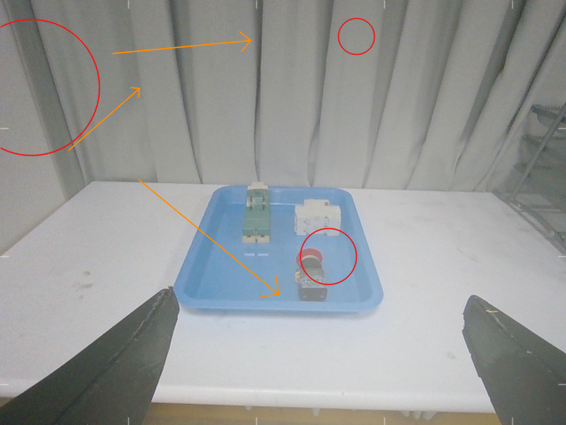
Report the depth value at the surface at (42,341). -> 16.2 inches
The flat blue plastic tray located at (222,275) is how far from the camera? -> 20.3 inches
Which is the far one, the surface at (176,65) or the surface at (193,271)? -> the surface at (176,65)
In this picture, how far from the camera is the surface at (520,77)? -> 24.0 inches
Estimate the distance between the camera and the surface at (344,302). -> 18.4 inches
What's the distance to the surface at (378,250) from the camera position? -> 22.9 inches
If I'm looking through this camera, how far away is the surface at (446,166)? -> 28.0 inches
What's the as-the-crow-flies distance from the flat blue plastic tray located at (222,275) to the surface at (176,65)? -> 15.1 inches
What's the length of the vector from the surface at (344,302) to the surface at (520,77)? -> 20.0 inches
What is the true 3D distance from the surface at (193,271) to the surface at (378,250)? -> 11.8 inches
